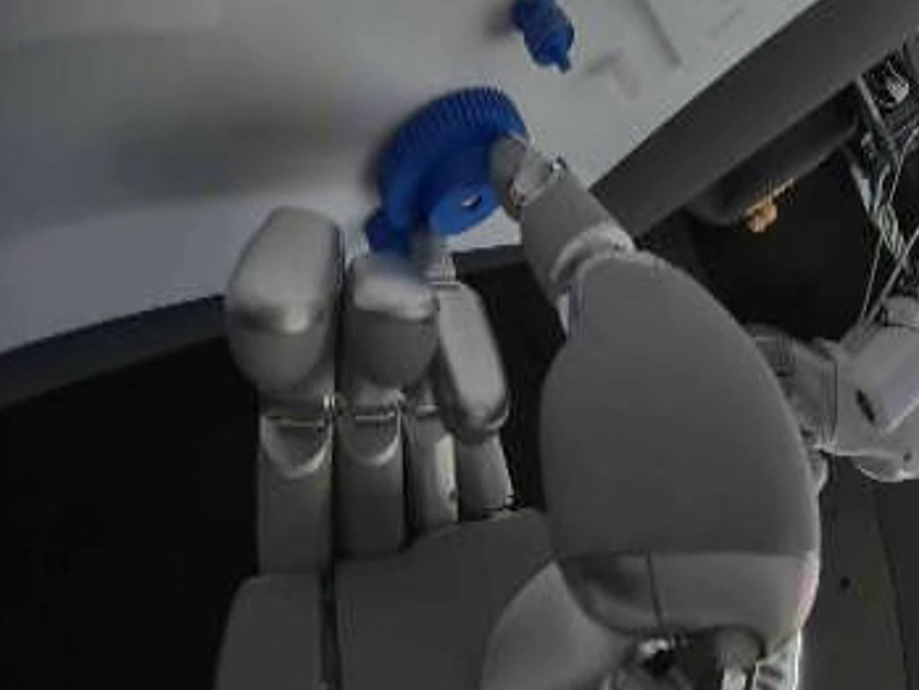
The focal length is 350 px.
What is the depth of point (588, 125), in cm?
16.9
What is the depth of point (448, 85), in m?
0.103
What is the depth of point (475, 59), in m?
0.098
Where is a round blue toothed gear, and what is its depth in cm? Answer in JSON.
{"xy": [433, 172], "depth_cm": 11.8}
